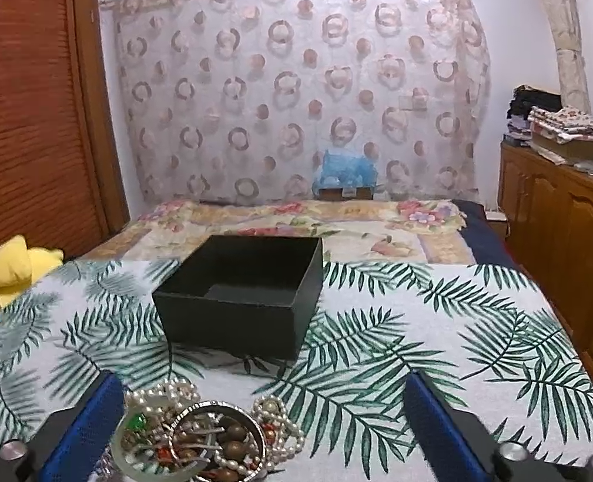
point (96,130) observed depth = 131.4 centimetres
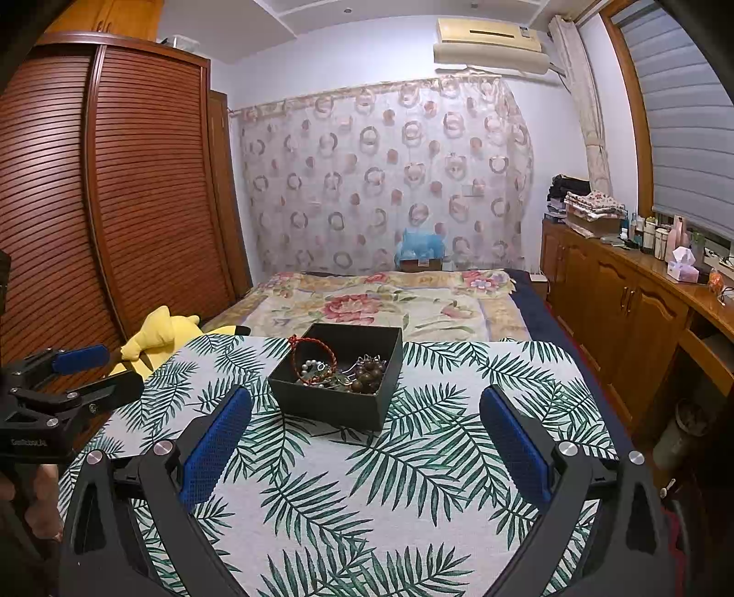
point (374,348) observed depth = 38.1 centimetres
